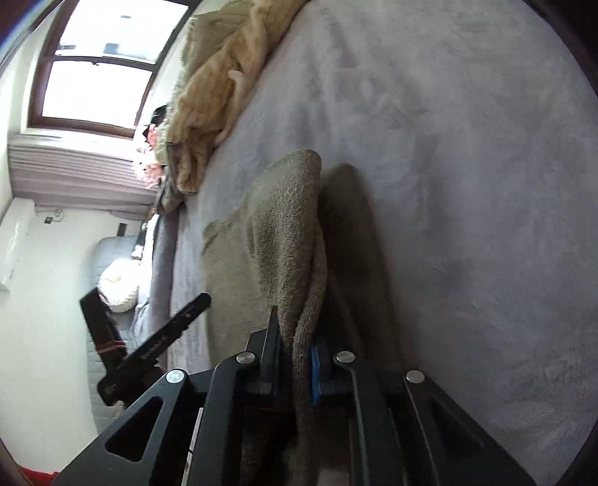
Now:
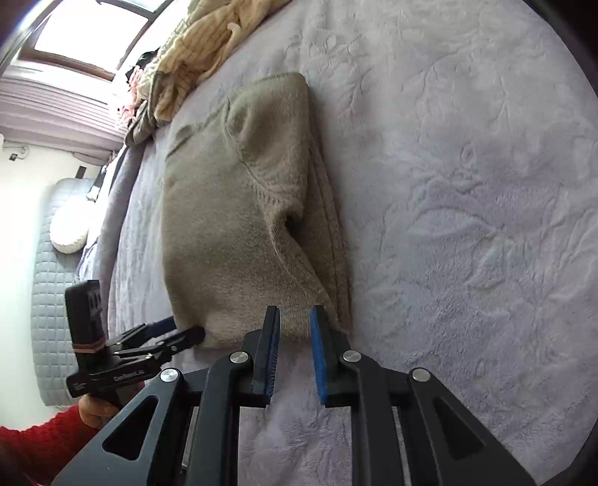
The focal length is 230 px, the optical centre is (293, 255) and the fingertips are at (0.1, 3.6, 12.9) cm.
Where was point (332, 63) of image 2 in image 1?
[378, 130]
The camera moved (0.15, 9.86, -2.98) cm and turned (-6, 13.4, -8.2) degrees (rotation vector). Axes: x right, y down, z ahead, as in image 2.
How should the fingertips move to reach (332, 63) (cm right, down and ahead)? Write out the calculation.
Same point in image 1: (378, 130)
Lens distortion: too large to triangulate
Estimated depth ~ 17.0 cm
Right of the camera ~ 4.0 cm
Down from the camera ~ -19.5 cm
From the fingertips = (right, down, depth) - fingertips = (4.0, -19.5, 17.0) - (0.1, 3.6, 12.9) = (3.9, -23.1, 4.1) cm
Would closing now pinch that exact spot? no
